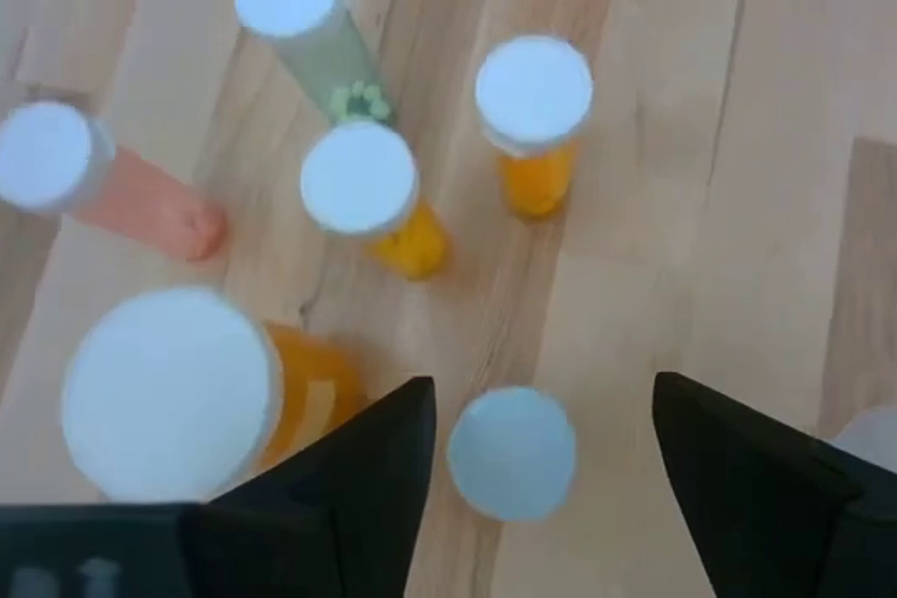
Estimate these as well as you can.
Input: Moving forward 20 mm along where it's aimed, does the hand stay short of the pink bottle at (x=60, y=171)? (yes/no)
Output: yes
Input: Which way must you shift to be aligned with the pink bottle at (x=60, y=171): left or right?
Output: The answer is left.
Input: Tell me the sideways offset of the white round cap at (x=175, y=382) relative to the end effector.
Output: I'd say 75 mm left.
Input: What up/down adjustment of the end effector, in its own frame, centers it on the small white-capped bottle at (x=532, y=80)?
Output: Shift 62 mm up.
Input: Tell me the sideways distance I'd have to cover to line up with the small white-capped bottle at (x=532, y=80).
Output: From here, 1 mm left.
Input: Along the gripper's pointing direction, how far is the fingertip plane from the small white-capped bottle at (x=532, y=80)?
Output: 33 mm in the pointing direction.
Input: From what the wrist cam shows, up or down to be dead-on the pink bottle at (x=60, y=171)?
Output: Direction: up.
